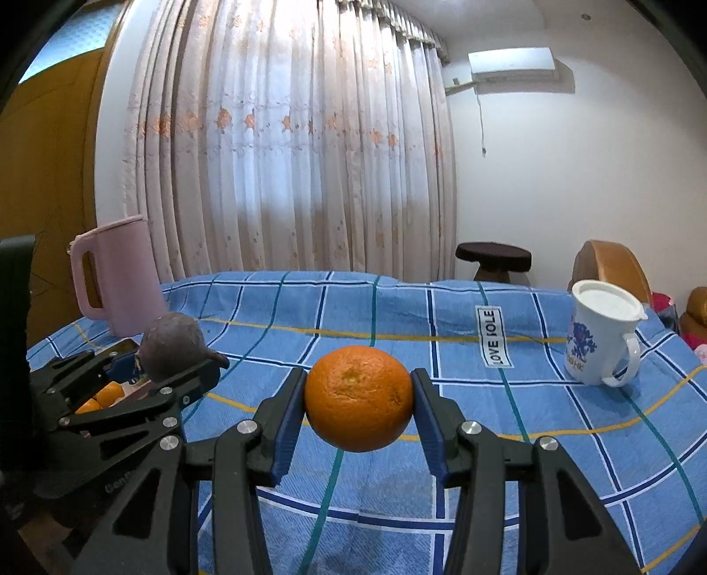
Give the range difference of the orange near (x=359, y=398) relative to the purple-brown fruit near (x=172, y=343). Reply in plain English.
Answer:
That's about -0.034 m.
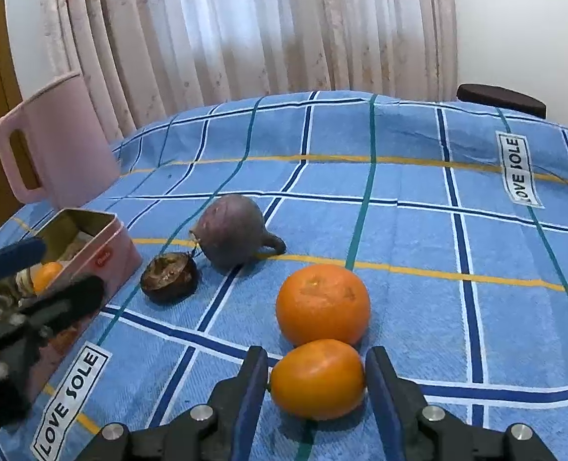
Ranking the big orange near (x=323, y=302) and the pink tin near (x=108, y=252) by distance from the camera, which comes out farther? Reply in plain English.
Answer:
That's the pink tin.
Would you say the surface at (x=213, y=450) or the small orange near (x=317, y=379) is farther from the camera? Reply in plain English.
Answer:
That would be the small orange near (x=317, y=379).
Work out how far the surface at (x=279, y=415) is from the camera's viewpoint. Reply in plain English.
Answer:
0.121 m or so.
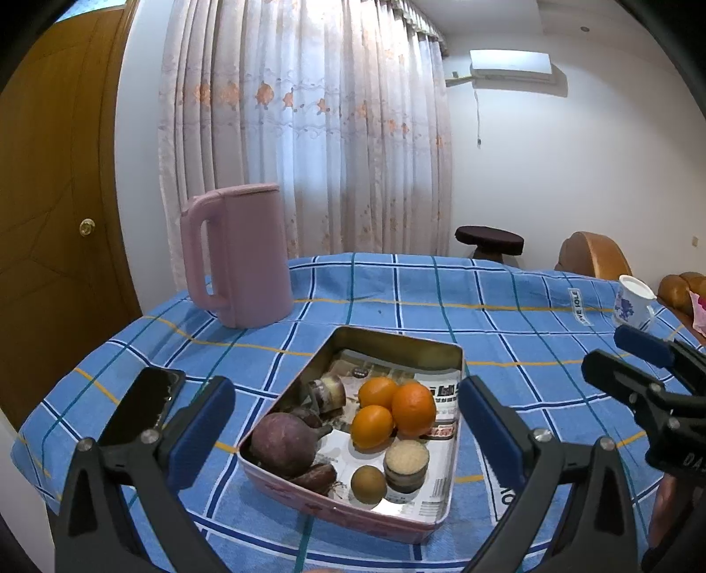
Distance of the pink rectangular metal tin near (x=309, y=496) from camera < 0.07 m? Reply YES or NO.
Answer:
NO.
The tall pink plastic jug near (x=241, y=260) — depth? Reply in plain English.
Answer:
Somewhere near 0.364 m.
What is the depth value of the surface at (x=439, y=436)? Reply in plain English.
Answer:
Estimated at 0.214 m.
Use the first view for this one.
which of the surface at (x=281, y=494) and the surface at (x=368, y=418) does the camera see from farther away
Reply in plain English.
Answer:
The surface at (x=281, y=494) is farther.
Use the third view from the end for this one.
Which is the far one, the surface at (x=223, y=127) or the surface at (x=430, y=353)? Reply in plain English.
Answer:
The more distant is the surface at (x=223, y=127).
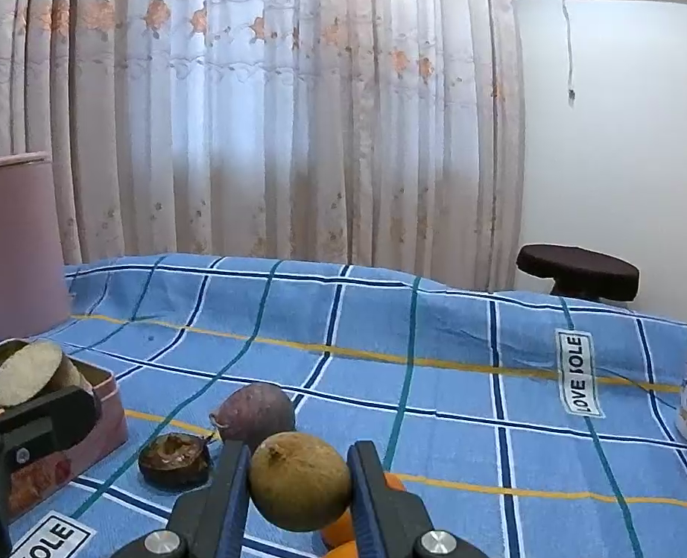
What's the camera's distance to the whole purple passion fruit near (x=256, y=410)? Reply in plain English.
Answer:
Maybe 0.250 m.
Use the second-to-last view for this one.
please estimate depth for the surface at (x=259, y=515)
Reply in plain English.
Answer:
Approximately 0.147 m.
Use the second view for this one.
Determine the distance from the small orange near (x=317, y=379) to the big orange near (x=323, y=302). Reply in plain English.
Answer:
~0.038 m
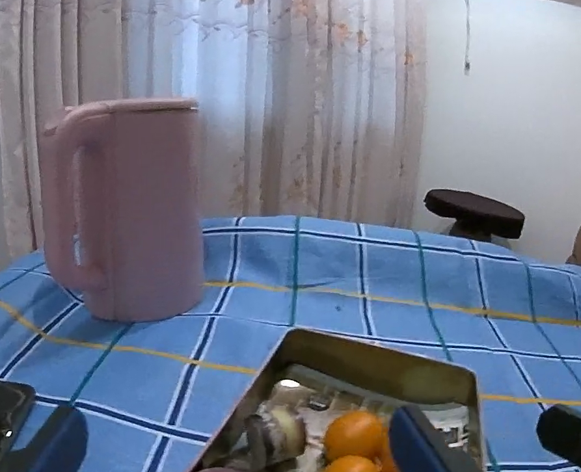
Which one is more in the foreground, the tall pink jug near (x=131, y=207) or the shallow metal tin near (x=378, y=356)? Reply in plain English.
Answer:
The shallow metal tin is closer.
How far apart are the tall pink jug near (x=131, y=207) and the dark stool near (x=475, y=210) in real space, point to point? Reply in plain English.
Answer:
roughly 2.038 m
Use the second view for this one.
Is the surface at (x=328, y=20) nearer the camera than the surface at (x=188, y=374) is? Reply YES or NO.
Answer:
NO.
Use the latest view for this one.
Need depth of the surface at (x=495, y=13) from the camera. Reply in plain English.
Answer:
2.093 m.
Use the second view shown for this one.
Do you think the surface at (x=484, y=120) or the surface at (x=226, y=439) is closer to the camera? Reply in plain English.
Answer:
The surface at (x=226, y=439) is nearer.
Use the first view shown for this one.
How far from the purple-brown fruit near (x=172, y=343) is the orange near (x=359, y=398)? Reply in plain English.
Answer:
I get 0.113 m.
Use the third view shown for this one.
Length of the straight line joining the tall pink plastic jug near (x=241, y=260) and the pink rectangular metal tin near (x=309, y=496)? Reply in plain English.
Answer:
Somewhere around 0.318 m.
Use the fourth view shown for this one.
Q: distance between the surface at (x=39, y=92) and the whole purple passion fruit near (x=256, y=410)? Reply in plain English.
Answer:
I'd say 1.034 m.
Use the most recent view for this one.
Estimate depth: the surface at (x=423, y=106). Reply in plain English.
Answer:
It's roughly 2.441 m from the lens.
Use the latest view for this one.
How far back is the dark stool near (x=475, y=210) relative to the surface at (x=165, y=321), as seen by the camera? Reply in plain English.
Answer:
1.639 m behind.
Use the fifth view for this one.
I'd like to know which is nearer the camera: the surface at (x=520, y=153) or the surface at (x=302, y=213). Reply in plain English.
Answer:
The surface at (x=302, y=213) is nearer.
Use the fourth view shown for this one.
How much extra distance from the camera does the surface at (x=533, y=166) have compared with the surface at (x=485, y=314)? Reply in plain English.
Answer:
1.981 m farther.
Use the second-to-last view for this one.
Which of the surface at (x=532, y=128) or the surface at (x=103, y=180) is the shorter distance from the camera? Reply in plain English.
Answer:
Pretty sure it's the surface at (x=103, y=180).
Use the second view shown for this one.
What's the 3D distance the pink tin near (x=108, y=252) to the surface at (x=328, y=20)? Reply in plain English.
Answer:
Somewhere around 1.454 m.
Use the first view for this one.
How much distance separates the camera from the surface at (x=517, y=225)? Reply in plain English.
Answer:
It's about 2.009 m away.
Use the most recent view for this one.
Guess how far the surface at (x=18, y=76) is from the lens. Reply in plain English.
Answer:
0.654 m.
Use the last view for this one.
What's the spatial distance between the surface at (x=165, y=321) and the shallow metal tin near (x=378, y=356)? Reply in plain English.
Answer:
The distance is about 0.211 m.
